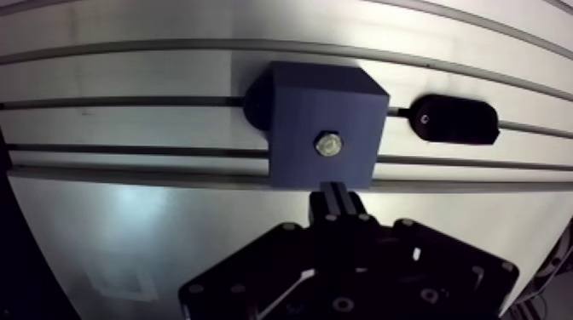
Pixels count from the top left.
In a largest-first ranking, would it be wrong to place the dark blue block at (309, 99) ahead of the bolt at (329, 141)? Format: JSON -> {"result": "no"}
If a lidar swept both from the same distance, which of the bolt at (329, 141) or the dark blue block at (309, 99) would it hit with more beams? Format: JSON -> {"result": "the dark blue block"}
